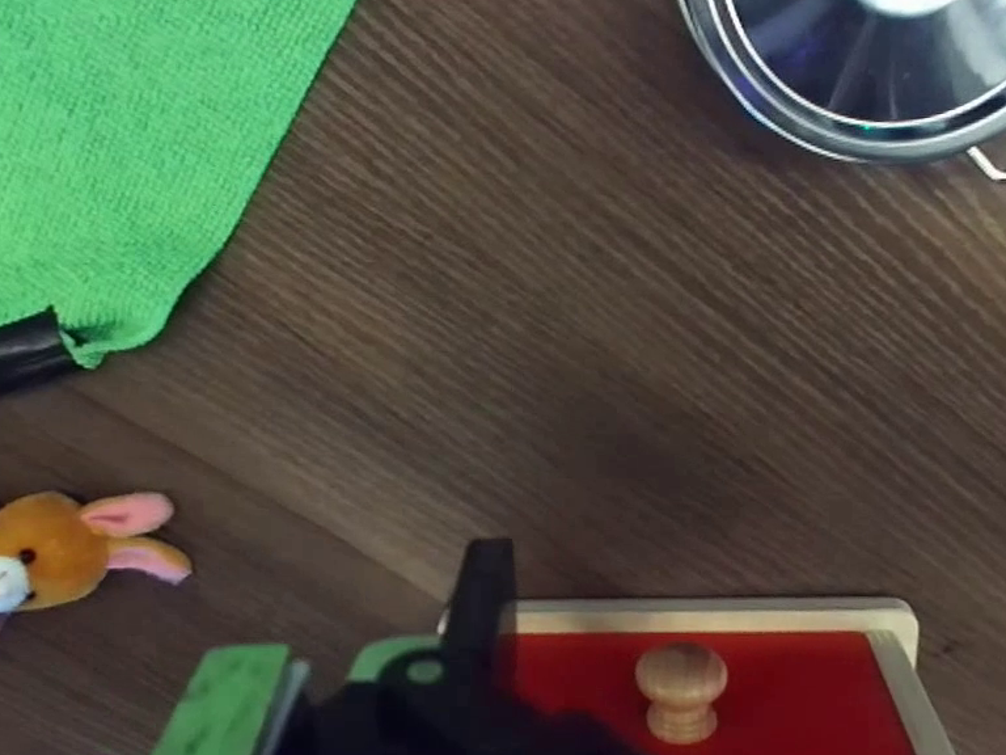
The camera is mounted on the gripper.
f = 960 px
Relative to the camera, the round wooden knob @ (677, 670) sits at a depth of 10 inches.
